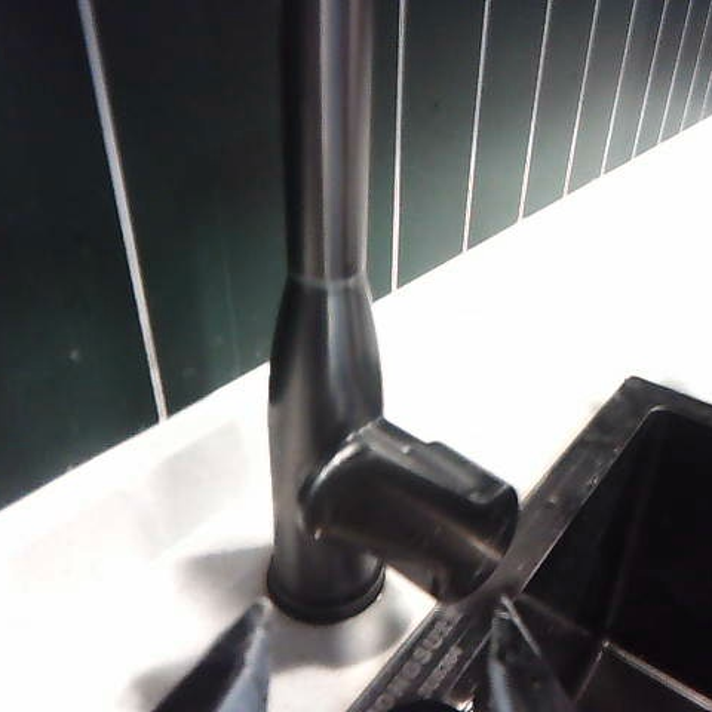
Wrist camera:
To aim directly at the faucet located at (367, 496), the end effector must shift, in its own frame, down.
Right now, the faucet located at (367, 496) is 12 cm from the gripper tips.
